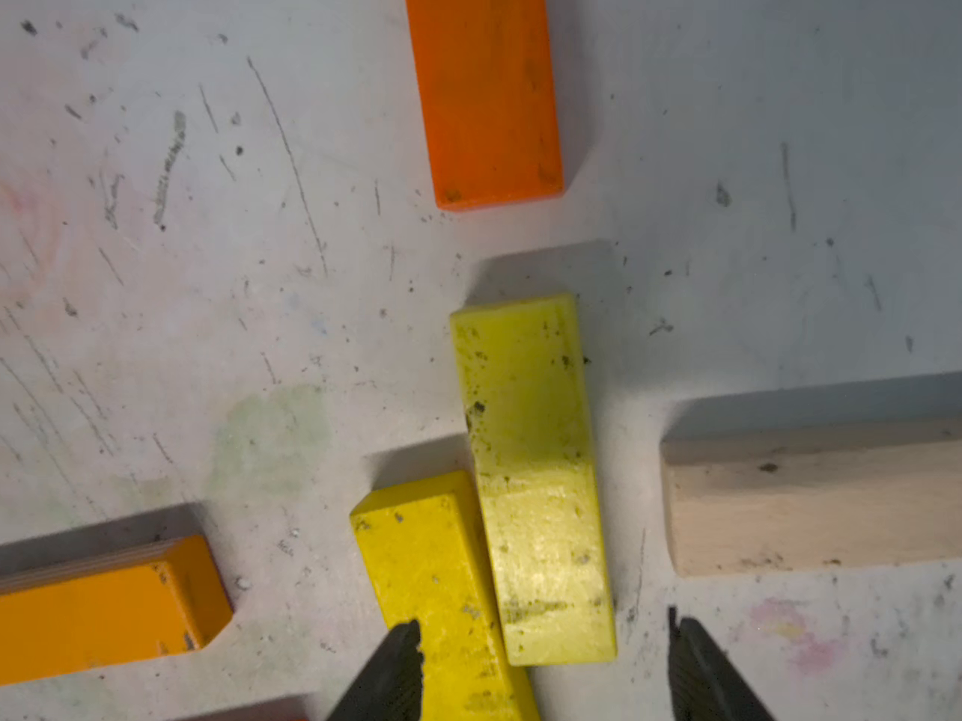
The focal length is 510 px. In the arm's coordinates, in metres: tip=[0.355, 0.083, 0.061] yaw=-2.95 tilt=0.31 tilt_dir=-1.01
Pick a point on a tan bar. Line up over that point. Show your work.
Tan bar: at (869, 493)
Spot straight below the gripper: (548, 563)
Error right in the picture ≈ 0.072 m
Error up in the picture ≈ 0.017 m
Picture right, in the arm's axes = (cos(yaw), sin(yaw)) = (cos(-2.95), sin(-2.95)) = (-0.982, -0.190)
Picture up, in the arm's axes = (-sin(yaw), cos(yaw)) = (0.190, -0.982)
Move = error right × picture right + error up × picture up = 0.072 × (-0.982, -0.190) + 0.017 × (0.190, -0.982) = (-0.067, -0.030) m
Goal = tip + move = (0.355, 0.083) + (-0.067, -0.030) = (0.288, 0.053) m
Distance to move = √((-0.067)² + (-0.030)²) = 0.073 m
Lined up to begin with (within 0.02 m)? 0.073 ≥ 0.02, so no
